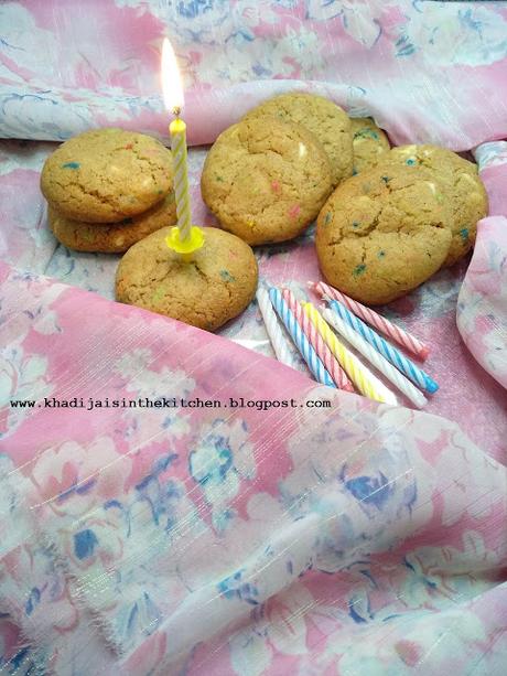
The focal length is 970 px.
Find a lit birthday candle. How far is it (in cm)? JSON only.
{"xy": [180, 159], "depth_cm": 38.0}
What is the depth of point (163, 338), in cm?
39.1
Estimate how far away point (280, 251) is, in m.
0.48
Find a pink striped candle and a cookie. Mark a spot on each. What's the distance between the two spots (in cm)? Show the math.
Pink striped candle: at (375, 320), depth: about 44.4 cm
Cookie: at (190, 280), depth: about 43.6 cm
Offset in the image plane: about 8.6 cm
Depth offset = 44.4 - 43.6 = 0.8 cm
Straight-line distance = sqrt(offset in the image plane^2 + depth offset^2) = sqrt(8.6^2 + 0.8^2) = 8.6 cm
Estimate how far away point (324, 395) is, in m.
0.37
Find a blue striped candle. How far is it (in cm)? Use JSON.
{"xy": [386, 349], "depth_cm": 43.1}
